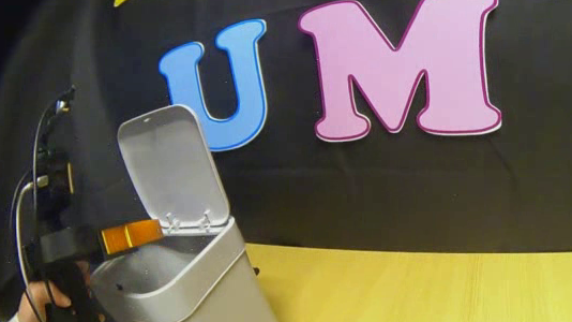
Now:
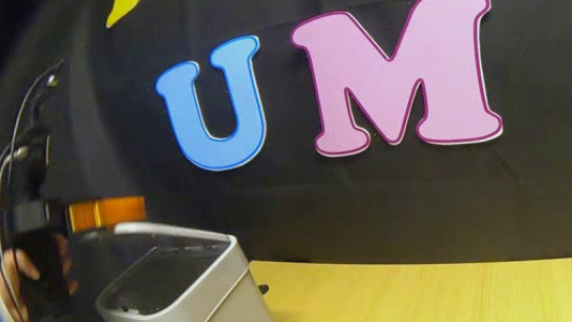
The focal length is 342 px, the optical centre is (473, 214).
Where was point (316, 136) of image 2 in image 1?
[317, 121]
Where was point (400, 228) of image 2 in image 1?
[394, 216]
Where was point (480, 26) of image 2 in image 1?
[486, 21]
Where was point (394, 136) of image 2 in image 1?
[394, 125]
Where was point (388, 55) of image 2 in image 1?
[394, 45]
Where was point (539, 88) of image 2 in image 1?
[540, 85]
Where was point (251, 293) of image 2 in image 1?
[245, 275]
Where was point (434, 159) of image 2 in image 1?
[432, 149]
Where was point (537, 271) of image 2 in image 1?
[526, 264]
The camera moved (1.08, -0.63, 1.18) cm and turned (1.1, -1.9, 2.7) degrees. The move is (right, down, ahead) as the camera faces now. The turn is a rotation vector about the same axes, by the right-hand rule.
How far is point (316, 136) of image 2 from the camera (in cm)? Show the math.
In image 1: (317, 121)
Lens distortion: too large to triangulate
Depth ~ 60.9 cm
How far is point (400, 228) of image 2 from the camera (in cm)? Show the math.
In image 1: (394, 216)
Lens distortion: small
Corrected for the turn = (394, 216) rotated by (-1.1, 1.9, -2.7) degrees = (406, 226)
Parallax in x = 406 - 400 = 6 px, too small to triangulate
Depth ~ 73.4 cm
